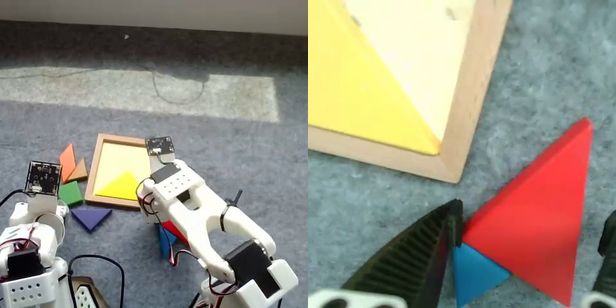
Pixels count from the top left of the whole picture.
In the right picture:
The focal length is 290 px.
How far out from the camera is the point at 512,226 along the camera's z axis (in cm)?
10.9

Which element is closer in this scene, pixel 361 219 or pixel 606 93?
pixel 606 93

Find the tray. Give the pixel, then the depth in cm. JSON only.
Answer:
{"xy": [472, 96], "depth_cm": 9.1}

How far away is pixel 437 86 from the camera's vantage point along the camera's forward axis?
0.315 feet

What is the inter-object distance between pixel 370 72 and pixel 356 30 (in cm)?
1.2

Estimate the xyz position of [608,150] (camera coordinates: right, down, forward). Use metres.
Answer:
(0.055, -0.001, 0.106)

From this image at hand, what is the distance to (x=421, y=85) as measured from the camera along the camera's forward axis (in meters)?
0.10

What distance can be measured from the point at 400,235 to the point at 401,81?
51mm

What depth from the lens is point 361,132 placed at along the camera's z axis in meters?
0.10

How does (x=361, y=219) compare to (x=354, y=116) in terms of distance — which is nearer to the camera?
(x=354, y=116)

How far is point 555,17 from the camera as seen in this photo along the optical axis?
0.286ft

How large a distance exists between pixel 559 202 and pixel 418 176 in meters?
0.06

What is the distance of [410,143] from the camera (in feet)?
0.33

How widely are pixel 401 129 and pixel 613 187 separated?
0.280 feet

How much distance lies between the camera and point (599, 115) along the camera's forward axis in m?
0.10

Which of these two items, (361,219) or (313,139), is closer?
(313,139)

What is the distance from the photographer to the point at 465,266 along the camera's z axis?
0.380 feet

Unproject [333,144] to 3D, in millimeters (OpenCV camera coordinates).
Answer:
(-43, -3, 101)
